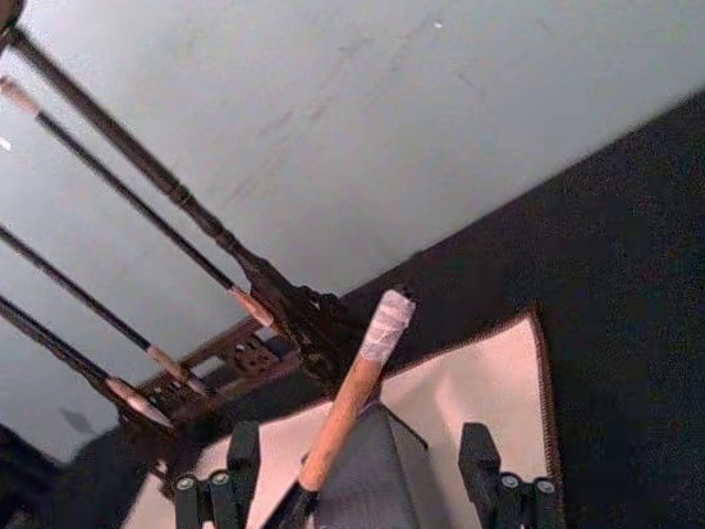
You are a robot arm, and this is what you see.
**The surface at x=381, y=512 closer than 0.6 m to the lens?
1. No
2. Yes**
2

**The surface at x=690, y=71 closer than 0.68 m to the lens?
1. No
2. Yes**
2

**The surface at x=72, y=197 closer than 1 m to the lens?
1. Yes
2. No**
1

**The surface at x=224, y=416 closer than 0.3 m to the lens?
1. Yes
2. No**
2

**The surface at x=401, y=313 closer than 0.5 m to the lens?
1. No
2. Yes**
2

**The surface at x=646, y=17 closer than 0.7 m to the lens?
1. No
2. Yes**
2

